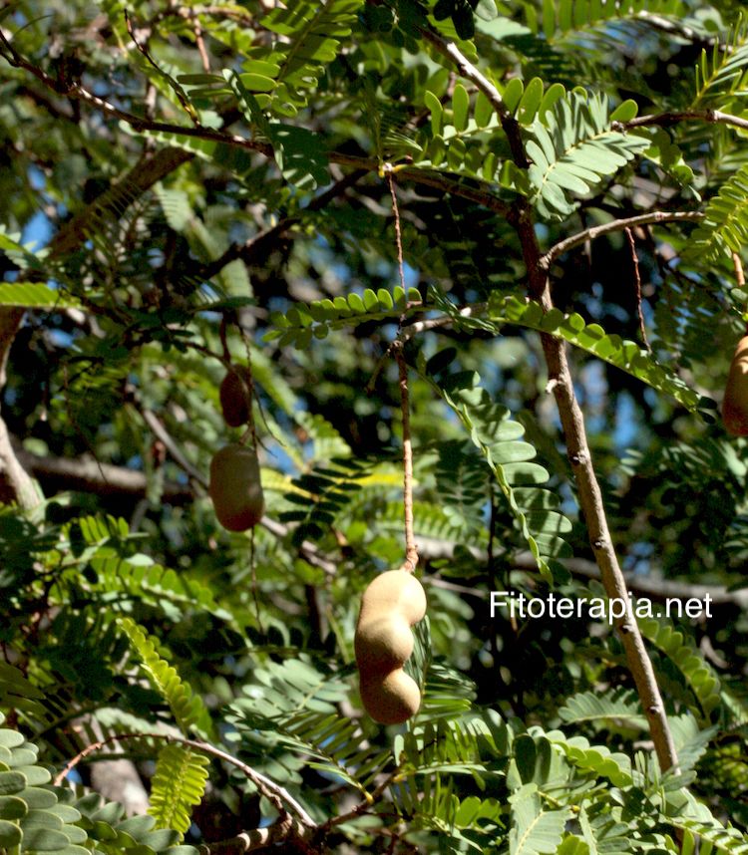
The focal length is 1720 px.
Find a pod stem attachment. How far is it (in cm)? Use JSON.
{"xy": [407, 466], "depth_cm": 68.1}
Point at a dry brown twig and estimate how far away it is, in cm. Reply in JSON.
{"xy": [637, 287], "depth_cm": 79.9}
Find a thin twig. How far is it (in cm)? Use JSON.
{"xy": [578, 436], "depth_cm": 74.0}
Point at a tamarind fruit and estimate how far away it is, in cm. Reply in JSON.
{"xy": [389, 646], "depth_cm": 65.5}
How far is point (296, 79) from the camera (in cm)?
77.4
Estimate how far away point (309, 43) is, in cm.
75.7
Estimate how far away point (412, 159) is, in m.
0.804
